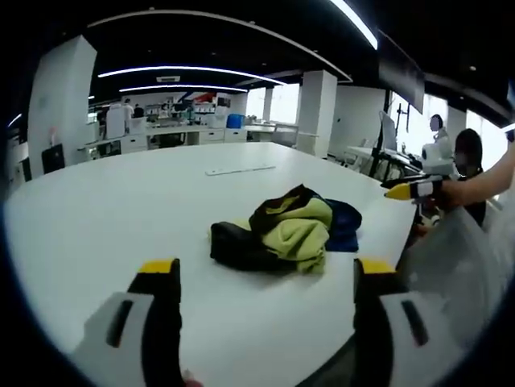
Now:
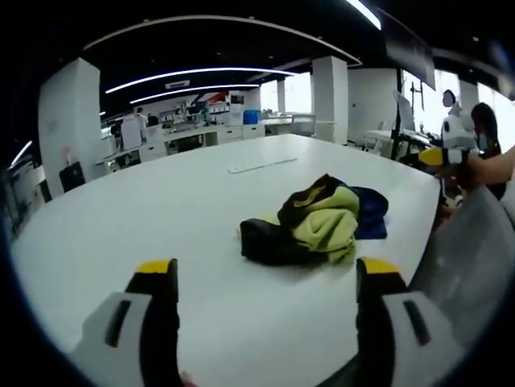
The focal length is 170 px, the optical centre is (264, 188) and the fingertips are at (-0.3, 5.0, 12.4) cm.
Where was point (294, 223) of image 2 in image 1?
[265, 229]
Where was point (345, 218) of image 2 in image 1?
[317, 228]
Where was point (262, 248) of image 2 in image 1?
[232, 252]
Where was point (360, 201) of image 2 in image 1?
[333, 214]
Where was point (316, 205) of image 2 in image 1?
[288, 214]
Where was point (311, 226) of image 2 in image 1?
[282, 235]
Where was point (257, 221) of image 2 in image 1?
[228, 224]
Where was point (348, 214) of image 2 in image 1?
[320, 225]
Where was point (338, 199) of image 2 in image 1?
[311, 210]
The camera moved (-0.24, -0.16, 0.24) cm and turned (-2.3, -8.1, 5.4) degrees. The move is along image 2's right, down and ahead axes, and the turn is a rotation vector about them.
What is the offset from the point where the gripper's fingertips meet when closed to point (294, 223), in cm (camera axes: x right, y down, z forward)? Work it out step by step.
Match in image 1: (265, 229)
Lens distortion: small
Without the rotation = (265, 229) rotated by (2.3, 8.1, -5.4) degrees = (293, 221)
Shift in y = 221 − 223 = -2 px, too small to triangulate
Depth by eye ≈ 25.7 cm
Right of the camera ≈ 4.7 cm
Down from the camera ≈ 5.3 cm
Offset = (right, down, depth) − fingertips = (4.7, 5.3, 25.7) − (-0.3, 5.0, 12.4) = (5.0, 0.3, 13.3) cm
Between the fingers? no
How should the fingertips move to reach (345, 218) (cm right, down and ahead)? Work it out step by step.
Match in image 1: (317, 228)
Lens distortion: small
Without the rotation = (317, 228) rotated by (2.3, 8.1, -5.4) degrees = (348, 216)
Shift in x = 348 − 345 = 3 px, too small to triangulate
Depth by eye ≈ 24.4 cm
Right of the camera ≈ 12.8 cm
Down from the camera ≈ 4.6 cm
Offset = (right, down, depth) − fingertips = (12.8, 4.6, 24.4) − (-0.3, 5.0, 12.4) = (13.1, -0.4, 12.0) cm
Between the fingers? no
